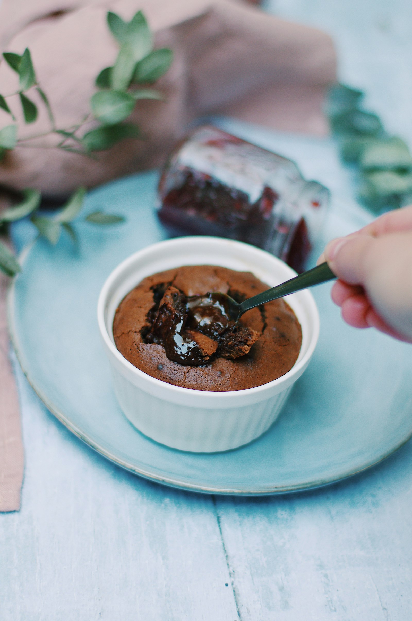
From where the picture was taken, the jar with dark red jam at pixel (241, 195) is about 0.323 meters away.
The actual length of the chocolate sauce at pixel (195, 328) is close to 0.043 meters.
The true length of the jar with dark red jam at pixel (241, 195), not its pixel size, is 0.082 meters.
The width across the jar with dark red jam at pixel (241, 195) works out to 0.048 meters.
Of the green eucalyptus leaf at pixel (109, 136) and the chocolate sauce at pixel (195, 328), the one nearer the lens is the chocolate sauce.
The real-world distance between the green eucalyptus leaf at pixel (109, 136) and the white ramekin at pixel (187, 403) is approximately 0.154 meters.
